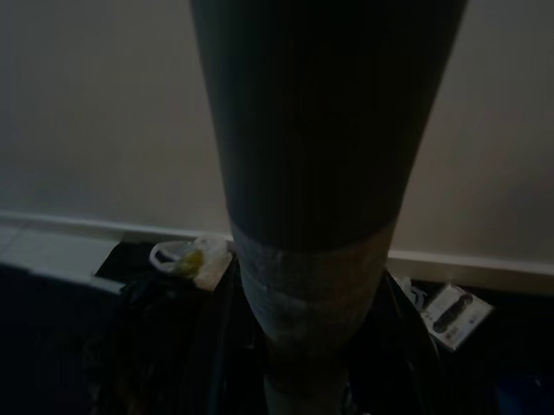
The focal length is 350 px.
(1) Along the viewing direction, how far away is the thick dark pole at [321, 198]?
Solution: 5.0 cm.
(2) Would the point at [294, 246] be farther from the viewpoint than the point at [458, 340]? Return a boolean.
Solution: False
(3) Measure the thick dark pole at [321, 198] to the point at [200, 29], straight line.
Solution: 2.8 cm.
(4) Which one's nearer, the point at [323, 129] or the point at [212, 260]?
Solution: The point at [323, 129].
(5) How much distance separates the camera from the point at [194, 254]?
Solution: 83.5 cm.
(6) Please tell me the depth of the point at [292, 386] as seen from the camera.
Solution: 7.6 cm.
(7) is the camera less than 8 cm away from the point at [200, 29]
Return a boolean.
Solution: True
(8) Kindly provide the distance between the point at [212, 260] and the point at [323, 129].
Solution: 82.0 cm.
